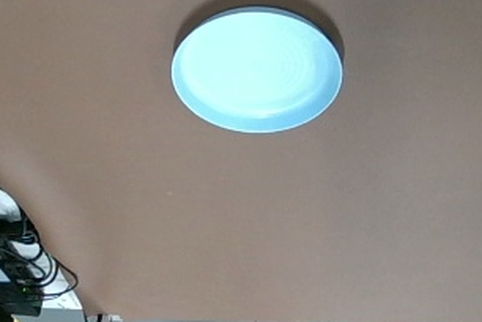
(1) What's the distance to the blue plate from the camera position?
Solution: About 0.691 metres
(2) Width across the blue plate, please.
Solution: About 0.189 metres
